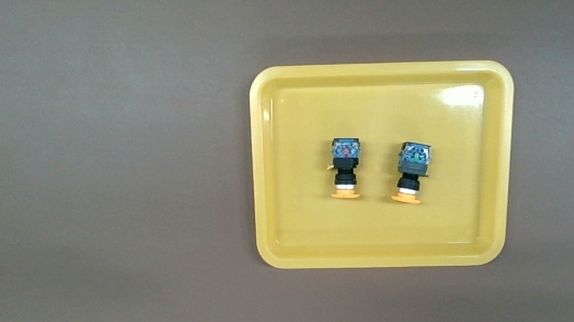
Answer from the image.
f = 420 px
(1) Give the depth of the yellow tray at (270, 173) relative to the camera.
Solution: 56.7 cm
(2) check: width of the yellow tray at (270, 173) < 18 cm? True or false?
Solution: false
